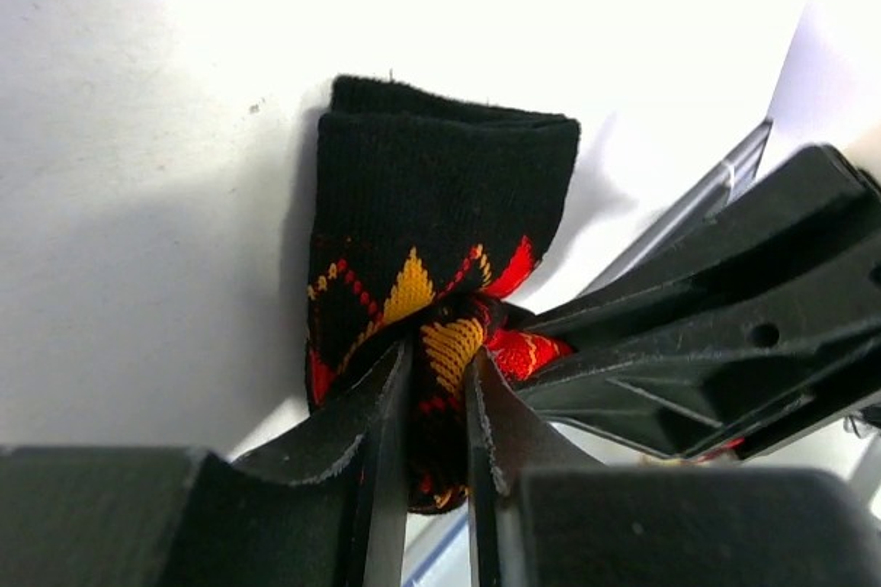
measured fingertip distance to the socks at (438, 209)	3.8 centimetres
